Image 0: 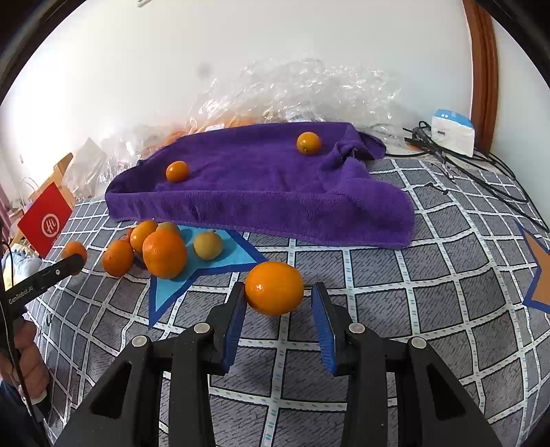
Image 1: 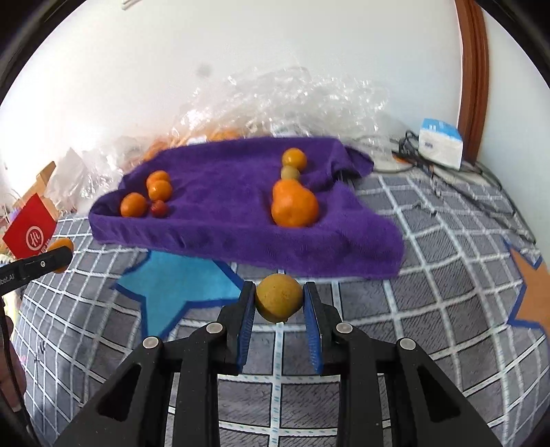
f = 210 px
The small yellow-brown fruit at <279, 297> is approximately 1 in in width.
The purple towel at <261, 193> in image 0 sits 7 in from the camera.
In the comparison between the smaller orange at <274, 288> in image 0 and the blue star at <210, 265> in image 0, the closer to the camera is the smaller orange.
